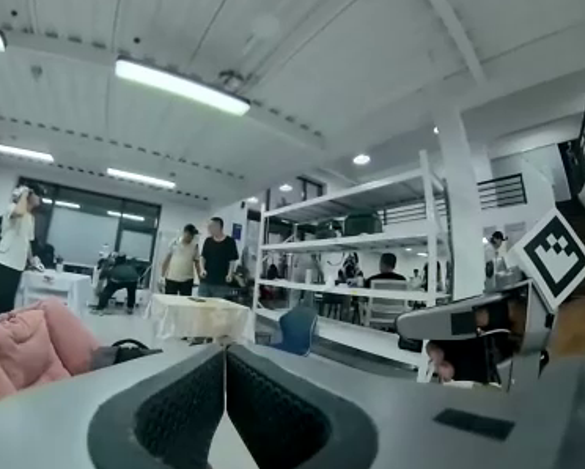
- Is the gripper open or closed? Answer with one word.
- Closed
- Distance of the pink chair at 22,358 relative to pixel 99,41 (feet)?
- ~7.9 feet
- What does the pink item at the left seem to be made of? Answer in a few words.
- Soft, padded fabric
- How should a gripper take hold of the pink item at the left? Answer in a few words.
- Gently pinch a fold
